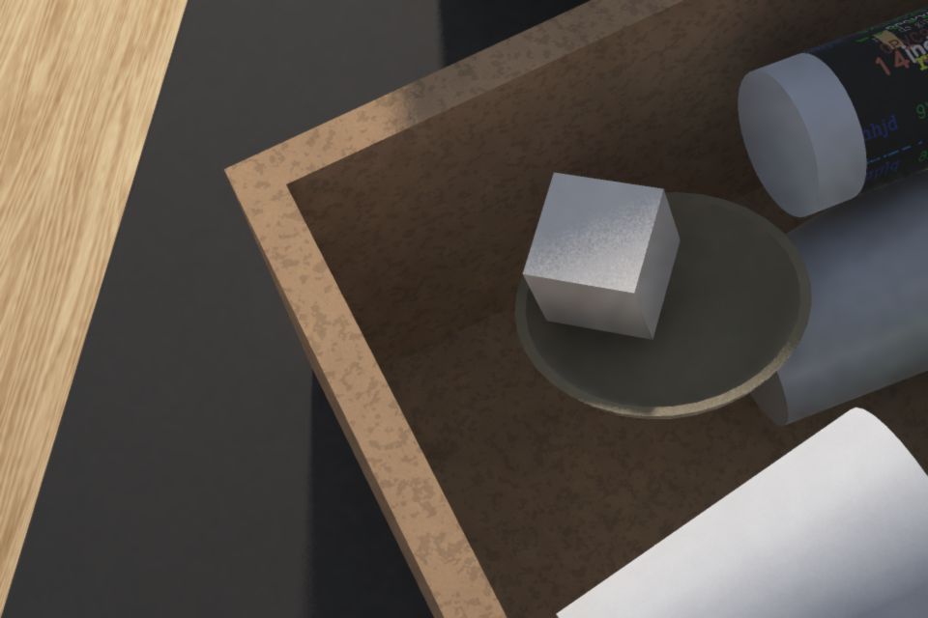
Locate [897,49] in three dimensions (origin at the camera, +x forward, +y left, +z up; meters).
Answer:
(0.503, -0.118, 0.071)

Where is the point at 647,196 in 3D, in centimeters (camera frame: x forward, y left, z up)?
(49.2, -4.9, 3.0)

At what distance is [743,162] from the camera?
0.592 meters

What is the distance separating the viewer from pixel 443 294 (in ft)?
1.888

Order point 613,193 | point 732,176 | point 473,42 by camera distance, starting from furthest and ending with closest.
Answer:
point 473,42 > point 732,176 > point 613,193

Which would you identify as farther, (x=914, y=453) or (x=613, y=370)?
(x=914, y=453)

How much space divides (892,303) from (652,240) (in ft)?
0.258

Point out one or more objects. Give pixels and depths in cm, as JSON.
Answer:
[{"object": "bowl", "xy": [701, 325], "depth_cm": 52.0}]

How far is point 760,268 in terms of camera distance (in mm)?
521

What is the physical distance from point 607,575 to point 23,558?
0.607 ft

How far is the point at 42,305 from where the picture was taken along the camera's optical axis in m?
1.342

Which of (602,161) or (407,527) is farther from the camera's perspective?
(602,161)

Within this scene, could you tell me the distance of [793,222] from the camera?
603mm

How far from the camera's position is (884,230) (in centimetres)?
52.6

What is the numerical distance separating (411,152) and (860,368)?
0.143 meters

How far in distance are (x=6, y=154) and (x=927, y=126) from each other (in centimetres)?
103.0

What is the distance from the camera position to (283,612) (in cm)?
56.3

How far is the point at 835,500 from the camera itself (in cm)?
42.5
